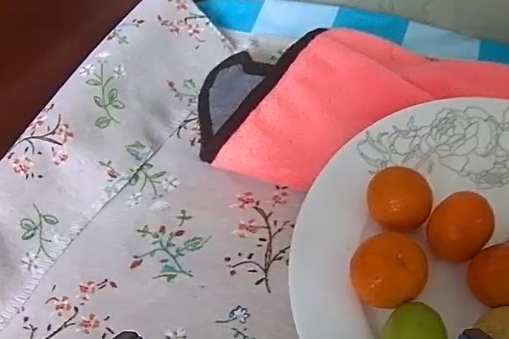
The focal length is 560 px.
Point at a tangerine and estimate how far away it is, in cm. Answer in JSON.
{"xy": [390, 267], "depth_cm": 22.6}
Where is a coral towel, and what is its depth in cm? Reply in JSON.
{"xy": [274, 123], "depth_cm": 28.7}
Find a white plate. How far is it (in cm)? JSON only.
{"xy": [489, 146], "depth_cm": 28.6}
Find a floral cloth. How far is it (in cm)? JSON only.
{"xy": [101, 226], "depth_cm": 29.2}
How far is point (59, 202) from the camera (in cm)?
28.9
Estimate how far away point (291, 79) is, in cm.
29.7
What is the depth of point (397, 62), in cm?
33.3
